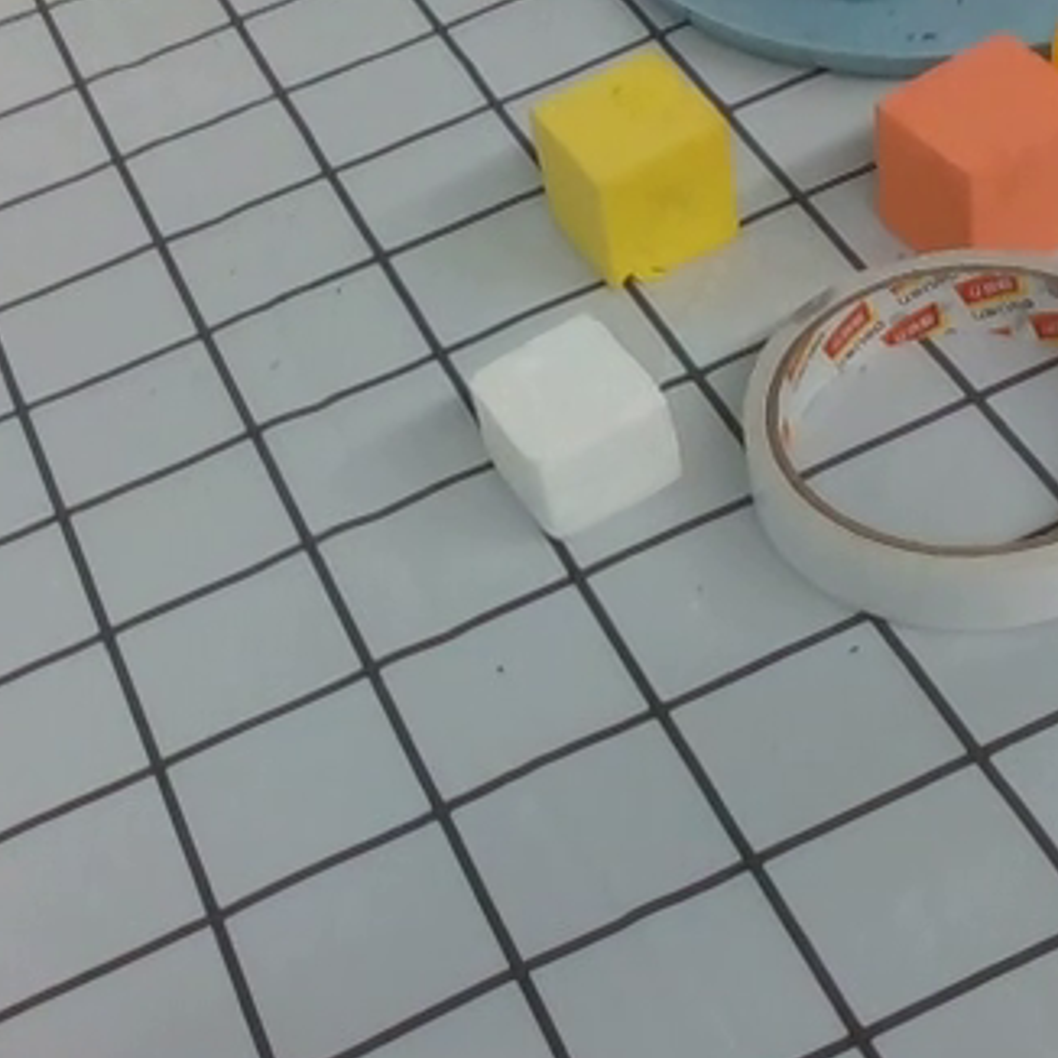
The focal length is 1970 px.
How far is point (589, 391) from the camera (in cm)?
41.7
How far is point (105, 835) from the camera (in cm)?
39.8
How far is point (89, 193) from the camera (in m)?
0.534
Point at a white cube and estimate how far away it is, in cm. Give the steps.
Location: (576, 420)
Endpoints: (531, 343), (622, 508)
Apparent span = sqrt((622 - 531)^2 + (508 - 343)^2) = 188 px
True span ≈ 4.1 cm
Depth = focal length * true span / apparent span = 1970 * 4.1 / 188 = 43.0 cm
